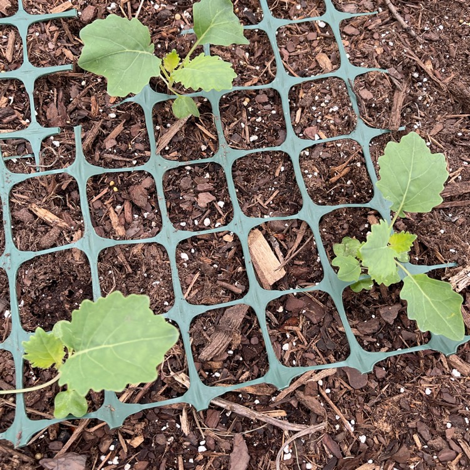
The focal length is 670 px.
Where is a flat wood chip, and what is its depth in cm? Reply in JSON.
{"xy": [264, 259], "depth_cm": 50.2}
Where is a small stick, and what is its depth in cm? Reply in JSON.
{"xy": [259, 415], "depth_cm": 47.8}
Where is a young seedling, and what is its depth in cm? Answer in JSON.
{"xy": [393, 249], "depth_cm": 47.3}
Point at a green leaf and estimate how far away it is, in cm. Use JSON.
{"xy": [114, 344], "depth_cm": 40.4}
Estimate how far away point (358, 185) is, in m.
0.518
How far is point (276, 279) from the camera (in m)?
0.499
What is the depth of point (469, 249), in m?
0.506
